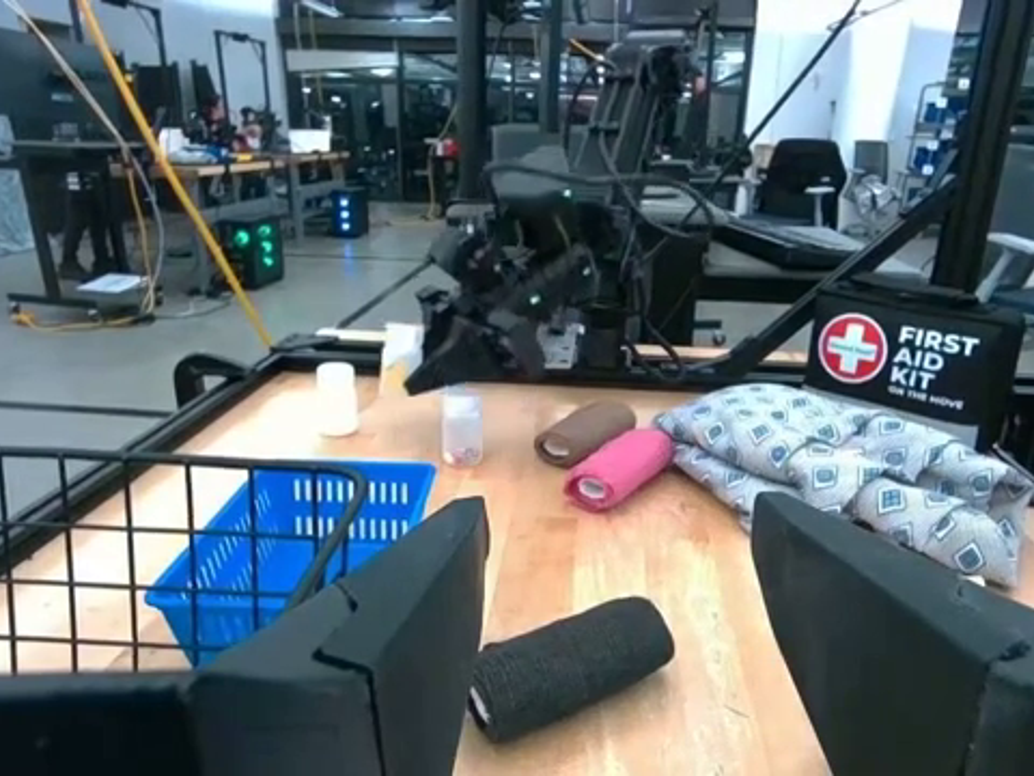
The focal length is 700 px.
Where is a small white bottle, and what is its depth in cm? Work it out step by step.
Pixel: (462, 419)
Edges: (462, 386), (462, 466)
Size in pixels = 466 - 386 = 80 px
Real size ~ 6.5 cm
Depth = focal length * real size / size in pixels = 700 * 6.5 / 80 = 56.9 cm
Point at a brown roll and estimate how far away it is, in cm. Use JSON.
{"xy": [563, 445], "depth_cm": 57.2}
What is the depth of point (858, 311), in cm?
65.3
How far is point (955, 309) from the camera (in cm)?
60.3
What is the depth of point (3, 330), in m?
3.674
